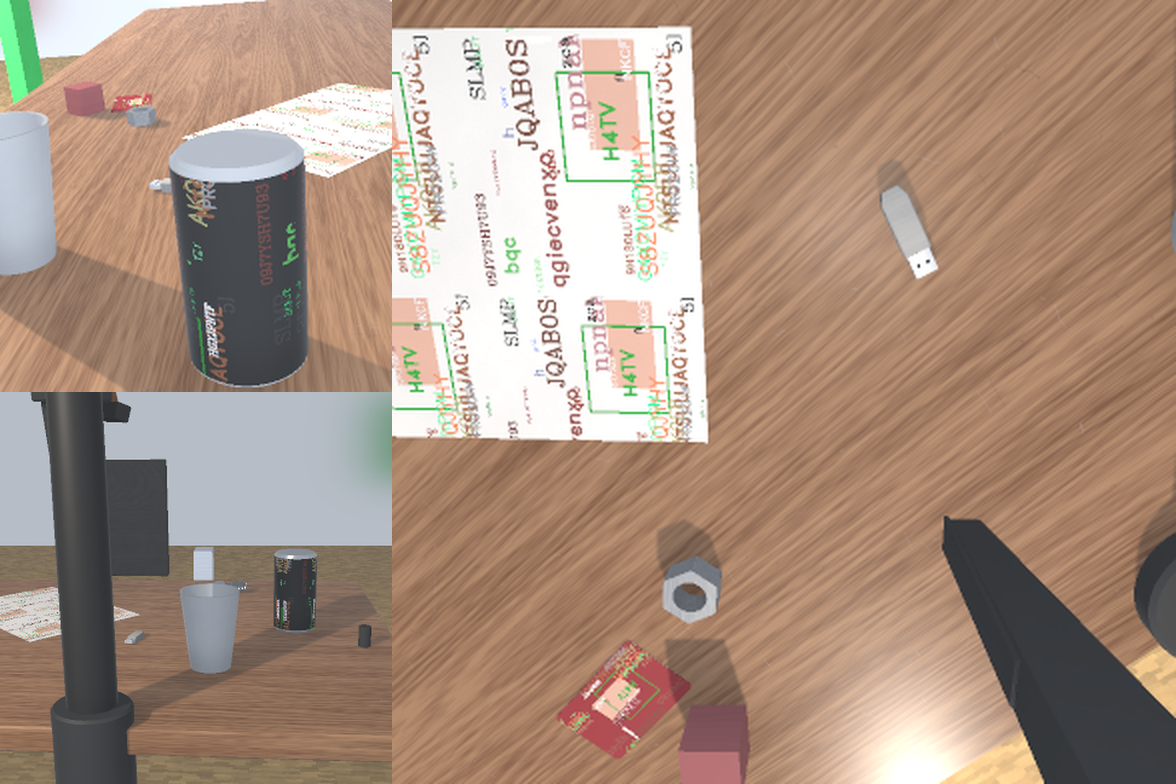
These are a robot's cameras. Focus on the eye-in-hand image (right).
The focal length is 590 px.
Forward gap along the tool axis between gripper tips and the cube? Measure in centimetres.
roughly 19.6 cm
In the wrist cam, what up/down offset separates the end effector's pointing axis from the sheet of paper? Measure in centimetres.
up 4.5 cm
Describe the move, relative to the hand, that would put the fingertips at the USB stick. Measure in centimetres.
right 7.9 cm, then up 4.4 cm, then forward 22.3 cm
